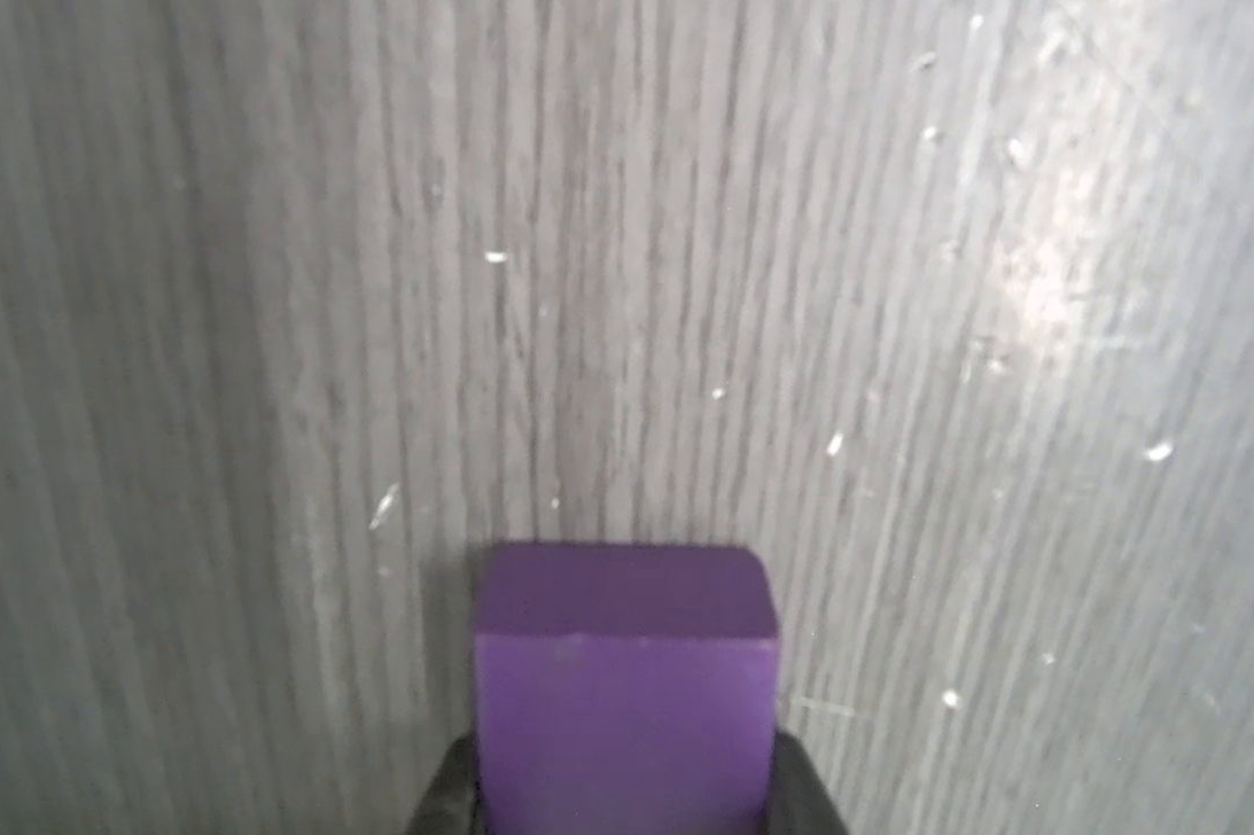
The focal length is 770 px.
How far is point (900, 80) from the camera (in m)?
0.067
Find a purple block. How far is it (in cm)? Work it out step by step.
Location: (625, 641)
Endpoints: (485, 804), (764, 804)
Apparent size = 764 - 485 = 279 px
True size ≈ 2.9 cm
Distance = focal length · true size / apparent size = 770 · 2.9 / 279 = 8.0 cm
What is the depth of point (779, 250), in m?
0.073
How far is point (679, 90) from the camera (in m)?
0.068
